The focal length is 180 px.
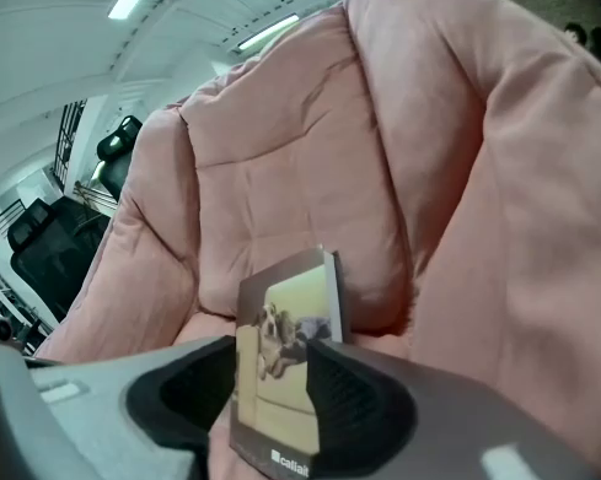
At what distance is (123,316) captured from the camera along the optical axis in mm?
201

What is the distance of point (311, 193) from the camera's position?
0.252 m

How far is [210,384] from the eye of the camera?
0.065 meters

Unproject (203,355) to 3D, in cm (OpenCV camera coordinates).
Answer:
(-4.0, 5.0, 6.4)

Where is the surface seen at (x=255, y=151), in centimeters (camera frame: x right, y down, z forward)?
(-7.2, -14.8, 28.7)

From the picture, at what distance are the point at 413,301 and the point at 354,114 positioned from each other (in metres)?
0.231

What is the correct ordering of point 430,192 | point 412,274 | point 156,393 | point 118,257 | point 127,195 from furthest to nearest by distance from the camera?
point 127,195, point 118,257, point 412,274, point 430,192, point 156,393

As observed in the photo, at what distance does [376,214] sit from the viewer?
0.204 meters

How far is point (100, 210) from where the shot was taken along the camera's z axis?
10.661ft

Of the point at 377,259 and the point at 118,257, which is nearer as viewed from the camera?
the point at 377,259

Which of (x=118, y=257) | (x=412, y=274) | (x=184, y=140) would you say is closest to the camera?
(x=412, y=274)

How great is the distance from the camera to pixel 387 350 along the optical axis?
180 mm

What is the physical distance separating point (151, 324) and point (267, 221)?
0.861ft

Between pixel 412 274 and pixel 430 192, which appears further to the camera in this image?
pixel 412 274

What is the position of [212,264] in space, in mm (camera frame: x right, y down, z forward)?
(-162, 45, 315)

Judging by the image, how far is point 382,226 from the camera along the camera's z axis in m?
0.200

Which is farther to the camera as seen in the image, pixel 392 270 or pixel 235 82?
pixel 235 82

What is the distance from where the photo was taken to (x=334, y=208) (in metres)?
0.233

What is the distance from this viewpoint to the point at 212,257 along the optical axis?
1.041 feet

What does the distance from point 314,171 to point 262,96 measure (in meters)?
0.143

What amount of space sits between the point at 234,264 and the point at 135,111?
499.0cm

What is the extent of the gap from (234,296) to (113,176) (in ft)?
4.183

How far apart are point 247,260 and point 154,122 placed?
15.88 inches
